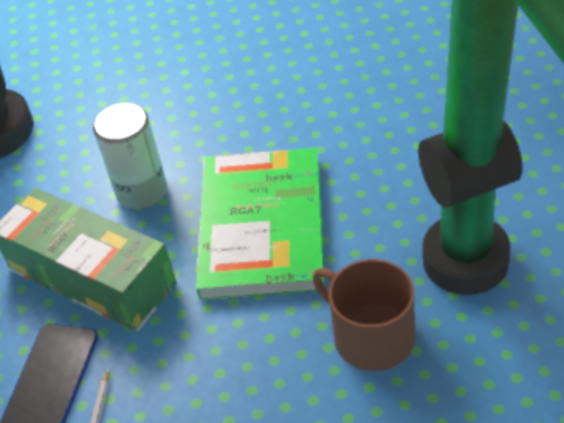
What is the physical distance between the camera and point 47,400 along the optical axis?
1078mm

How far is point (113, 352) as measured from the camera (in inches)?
44.08

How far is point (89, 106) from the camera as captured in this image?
4.596 feet

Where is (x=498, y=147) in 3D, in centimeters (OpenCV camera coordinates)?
(21.1, -6.2, 99.1)

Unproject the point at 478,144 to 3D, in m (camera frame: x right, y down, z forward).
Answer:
(0.186, -0.063, 0.966)

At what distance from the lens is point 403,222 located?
1.199 meters

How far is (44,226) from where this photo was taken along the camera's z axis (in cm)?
115.7

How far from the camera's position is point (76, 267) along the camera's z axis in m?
1.111

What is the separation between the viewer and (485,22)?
0.845 meters

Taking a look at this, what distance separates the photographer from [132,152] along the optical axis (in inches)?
46.66

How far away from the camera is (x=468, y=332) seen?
108.5 cm
